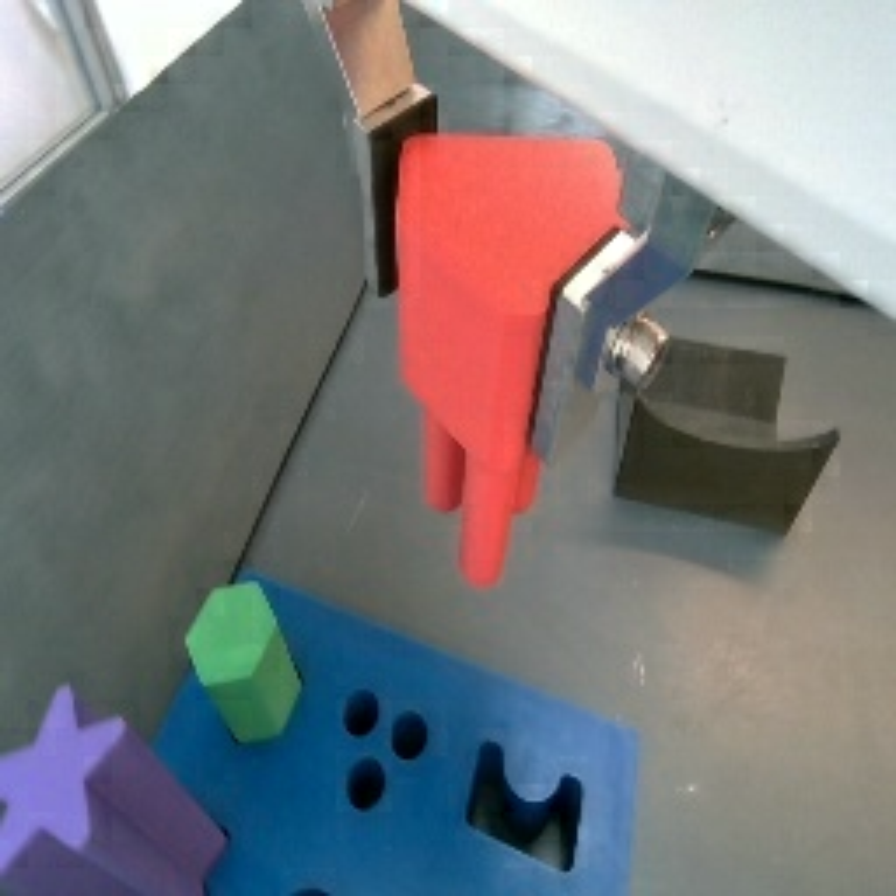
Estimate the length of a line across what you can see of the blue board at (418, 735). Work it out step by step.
Physical size ≈ 24.0 cm
Edges: (159, 735), (635, 735)
Size in the image = 635 − 159 = 476 px
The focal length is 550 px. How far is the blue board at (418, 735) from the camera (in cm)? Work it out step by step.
Distance from the camera = focal length × physical size / size in the image = 550 × 24.0 / 476 = 27.7 cm
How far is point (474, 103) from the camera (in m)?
0.567
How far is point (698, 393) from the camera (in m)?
0.435
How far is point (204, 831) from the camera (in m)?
0.233
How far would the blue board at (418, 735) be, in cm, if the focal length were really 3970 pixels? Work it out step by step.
Distance from the camera = focal length × physical size / size in the image = 3970 × 24.0 / 476 = 200.2 cm
